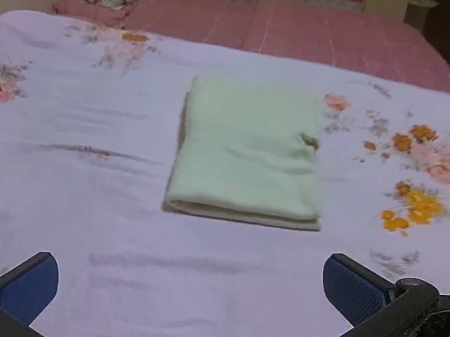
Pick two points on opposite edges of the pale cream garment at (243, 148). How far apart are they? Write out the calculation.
True size ~ 18.5 cm
Opposite edges: (179, 139), (317, 160)
Apparent size = sqrt((317 - 179)**2 + (160 - 139)**2) = 140 px
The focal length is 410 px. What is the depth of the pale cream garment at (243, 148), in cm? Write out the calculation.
Distance from the camera = focal length * true size / apparent size = 410 * 18.5 / 140 = 54.2 cm
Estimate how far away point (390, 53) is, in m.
1.653
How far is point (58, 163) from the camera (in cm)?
51.8
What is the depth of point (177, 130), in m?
0.604
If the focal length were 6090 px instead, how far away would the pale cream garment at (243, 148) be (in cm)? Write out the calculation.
Distance from the camera = focal length * true size / apparent size = 6090 * 18.5 / 140 = 804.8 cm
